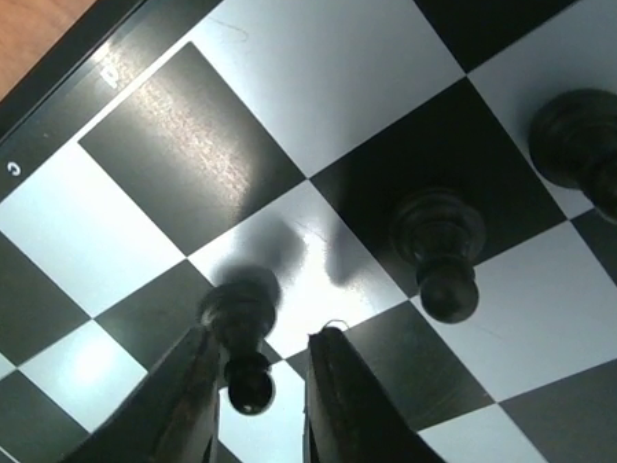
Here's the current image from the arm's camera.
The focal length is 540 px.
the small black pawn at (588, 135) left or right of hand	right
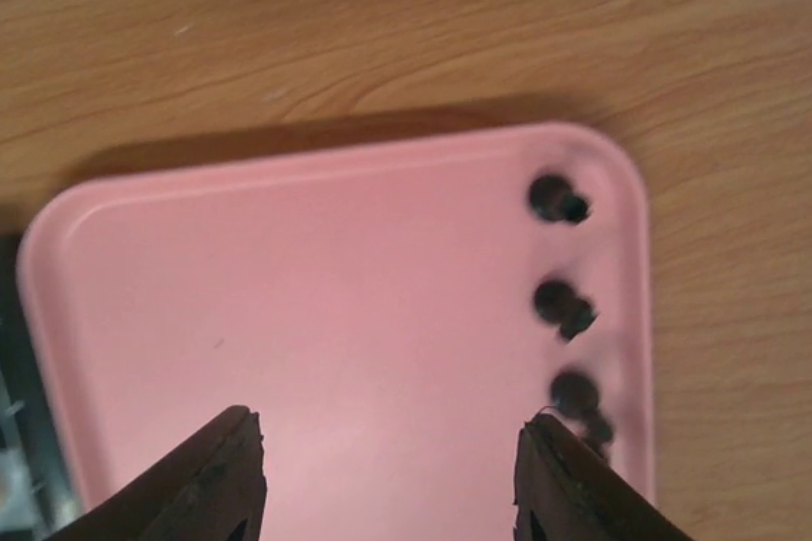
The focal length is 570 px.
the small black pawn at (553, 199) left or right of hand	right
